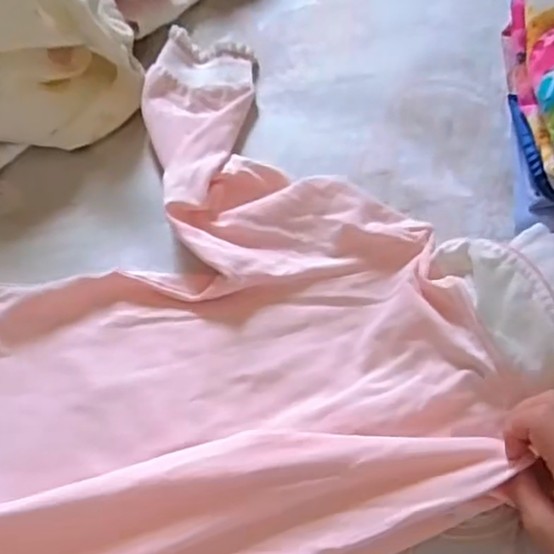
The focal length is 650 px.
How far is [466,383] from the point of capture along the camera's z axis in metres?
0.41

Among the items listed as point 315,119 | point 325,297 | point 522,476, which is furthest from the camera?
point 315,119

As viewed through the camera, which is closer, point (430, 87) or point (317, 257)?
point (317, 257)

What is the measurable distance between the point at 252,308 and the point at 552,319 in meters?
0.20

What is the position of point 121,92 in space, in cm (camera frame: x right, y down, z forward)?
(-11.8, -13.7, 55.7)

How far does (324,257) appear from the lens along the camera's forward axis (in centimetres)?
48.3

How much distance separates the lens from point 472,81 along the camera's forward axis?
0.56 meters

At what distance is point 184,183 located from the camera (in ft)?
1.60

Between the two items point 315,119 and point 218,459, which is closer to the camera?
point 218,459

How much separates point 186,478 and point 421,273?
20.9 centimetres

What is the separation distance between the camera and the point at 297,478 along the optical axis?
368 millimetres

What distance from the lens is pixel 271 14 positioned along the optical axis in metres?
0.62

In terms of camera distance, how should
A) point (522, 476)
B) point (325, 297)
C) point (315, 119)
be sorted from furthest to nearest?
point (315, 119)
point (325, 297)
point (522, 476)

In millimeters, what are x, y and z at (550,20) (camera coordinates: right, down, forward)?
(197, -177, 490)

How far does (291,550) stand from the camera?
0.36 meters

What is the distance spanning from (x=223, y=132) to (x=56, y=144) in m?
0.13

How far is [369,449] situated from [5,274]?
304 millimetres

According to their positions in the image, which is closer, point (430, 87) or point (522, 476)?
point (522, 476)

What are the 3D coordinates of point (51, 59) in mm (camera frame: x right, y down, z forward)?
(-166, -156, 546)

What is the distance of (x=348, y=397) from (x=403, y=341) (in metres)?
0.05

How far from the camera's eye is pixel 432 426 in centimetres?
40.3

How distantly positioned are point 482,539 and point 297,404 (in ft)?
0.48

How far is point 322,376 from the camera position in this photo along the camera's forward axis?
1.429 ft
